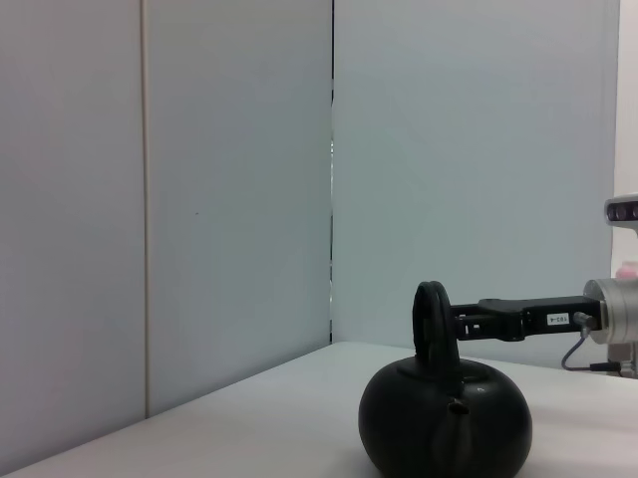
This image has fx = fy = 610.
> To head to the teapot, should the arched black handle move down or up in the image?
down
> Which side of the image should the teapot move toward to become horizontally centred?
left
